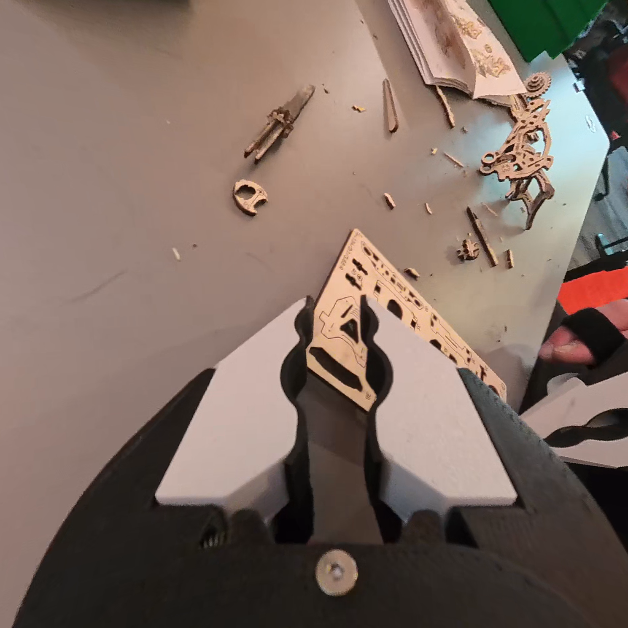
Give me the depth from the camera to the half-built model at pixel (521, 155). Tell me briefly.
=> Around 0.316 m.
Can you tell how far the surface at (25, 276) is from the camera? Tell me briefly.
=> Roughly 0.125 m.
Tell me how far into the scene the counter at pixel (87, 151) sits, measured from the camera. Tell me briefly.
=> Estimated at 0.149 m.
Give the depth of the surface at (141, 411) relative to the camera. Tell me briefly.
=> Looks like 0.127 m.
